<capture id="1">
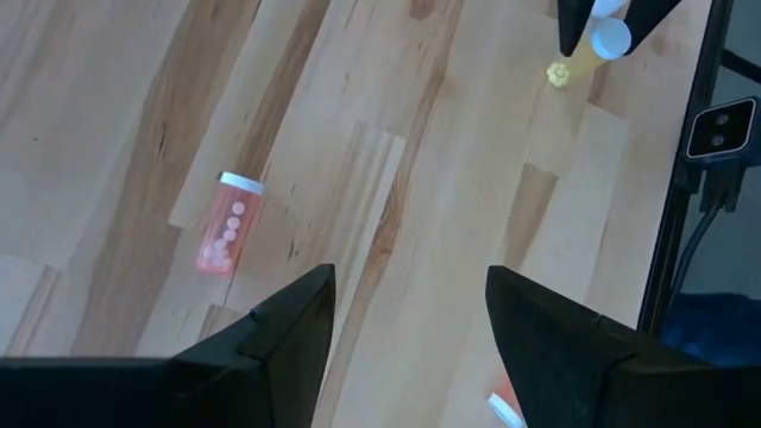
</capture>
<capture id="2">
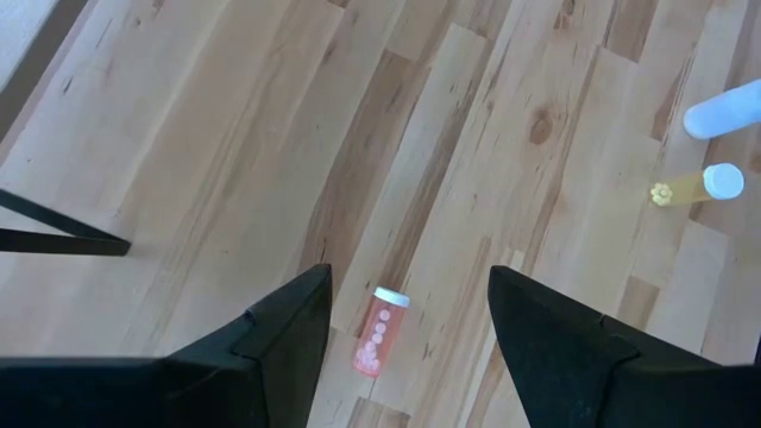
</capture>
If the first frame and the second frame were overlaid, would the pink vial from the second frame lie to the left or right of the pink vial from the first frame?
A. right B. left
A
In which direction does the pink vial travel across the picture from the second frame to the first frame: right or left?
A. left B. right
A
